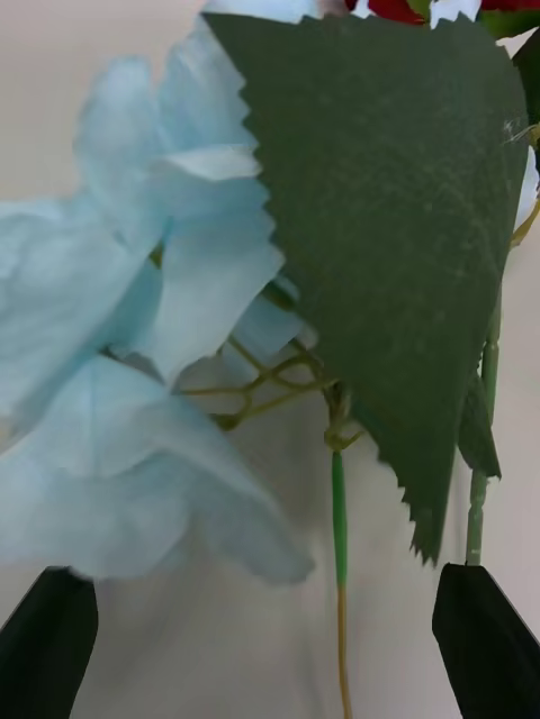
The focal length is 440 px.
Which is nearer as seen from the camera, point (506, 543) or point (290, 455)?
point (290, 455)

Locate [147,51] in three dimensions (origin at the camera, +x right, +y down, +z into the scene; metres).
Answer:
(-0.038, -0.098, 0.139)

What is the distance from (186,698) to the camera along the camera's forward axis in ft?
0.416

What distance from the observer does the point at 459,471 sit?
0.635ft

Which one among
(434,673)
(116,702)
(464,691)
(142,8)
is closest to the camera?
(464,691)

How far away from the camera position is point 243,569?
0.454ft

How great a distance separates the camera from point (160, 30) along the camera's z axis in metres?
0.141

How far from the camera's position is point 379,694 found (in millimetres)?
162

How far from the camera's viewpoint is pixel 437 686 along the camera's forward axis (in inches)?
6.93

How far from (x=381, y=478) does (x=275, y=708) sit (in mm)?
84

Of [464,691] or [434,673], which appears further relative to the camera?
[434,673]

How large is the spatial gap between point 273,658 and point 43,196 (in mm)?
157

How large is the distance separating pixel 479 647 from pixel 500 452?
13.9 centimetres

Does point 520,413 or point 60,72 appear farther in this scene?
point 520,413

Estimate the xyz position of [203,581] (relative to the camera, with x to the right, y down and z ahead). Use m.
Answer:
(-0.019, 0.067, 0.132)

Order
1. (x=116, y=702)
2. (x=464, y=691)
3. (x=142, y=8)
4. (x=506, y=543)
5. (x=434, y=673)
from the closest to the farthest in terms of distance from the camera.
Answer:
(x=464, y=691), (x=116, y=702), (x=142, y=8), (x=434, y=673), (x=506, y=543)

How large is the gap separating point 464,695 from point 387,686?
89 mm

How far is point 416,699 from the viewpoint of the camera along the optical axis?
17.0cm

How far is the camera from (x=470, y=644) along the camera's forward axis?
0.091 metres

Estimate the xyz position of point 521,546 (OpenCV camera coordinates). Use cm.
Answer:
(12.3, 9.1, 21.2)

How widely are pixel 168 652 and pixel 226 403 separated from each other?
0.074 meters

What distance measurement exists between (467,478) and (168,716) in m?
0.146

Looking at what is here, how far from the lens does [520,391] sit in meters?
0.222
